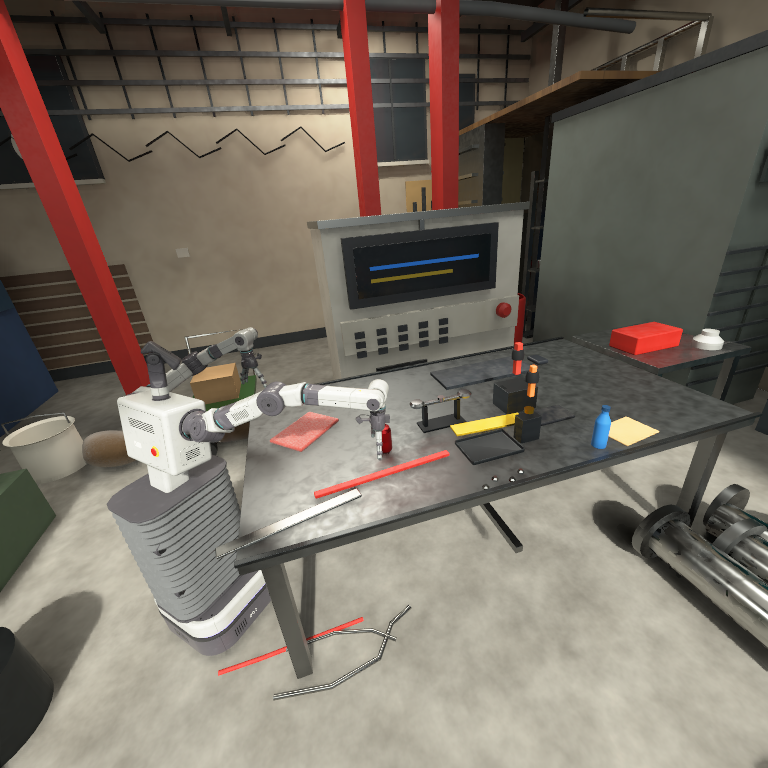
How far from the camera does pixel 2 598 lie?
6.985 ft

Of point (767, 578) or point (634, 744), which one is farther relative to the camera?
point (767, 578)

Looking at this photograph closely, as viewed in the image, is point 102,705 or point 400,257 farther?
point 400,257

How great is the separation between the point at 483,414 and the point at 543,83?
6.083 m

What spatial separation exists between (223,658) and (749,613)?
2351 mm

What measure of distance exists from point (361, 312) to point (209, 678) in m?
2.592

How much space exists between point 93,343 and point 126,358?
8.193 feet

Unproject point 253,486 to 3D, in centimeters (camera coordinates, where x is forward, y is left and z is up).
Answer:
(155.6, 56.5, -44.4)

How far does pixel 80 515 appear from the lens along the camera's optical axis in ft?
8.921

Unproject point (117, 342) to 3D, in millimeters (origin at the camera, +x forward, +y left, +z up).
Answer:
(3524, 2613, 407)

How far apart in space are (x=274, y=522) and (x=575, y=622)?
1538 millimetres

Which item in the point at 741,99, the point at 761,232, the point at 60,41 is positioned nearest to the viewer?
the point at 741,99

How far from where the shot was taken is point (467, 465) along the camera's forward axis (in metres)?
1.565

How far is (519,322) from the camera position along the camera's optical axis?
4444mm

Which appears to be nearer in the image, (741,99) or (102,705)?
(102,705)

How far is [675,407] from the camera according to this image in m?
1.843

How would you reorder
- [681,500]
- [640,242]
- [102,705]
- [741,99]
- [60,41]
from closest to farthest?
[102,705], [681,500], [741,99], [640,242], [60,41]

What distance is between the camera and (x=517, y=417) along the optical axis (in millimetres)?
1656

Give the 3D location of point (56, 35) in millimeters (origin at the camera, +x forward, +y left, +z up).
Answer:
(4081, 3718, 3957)

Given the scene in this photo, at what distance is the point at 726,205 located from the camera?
100.28 inches

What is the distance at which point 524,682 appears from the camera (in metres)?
1.547

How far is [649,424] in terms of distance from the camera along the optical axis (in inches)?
68.02

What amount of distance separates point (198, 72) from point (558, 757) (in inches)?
270.95
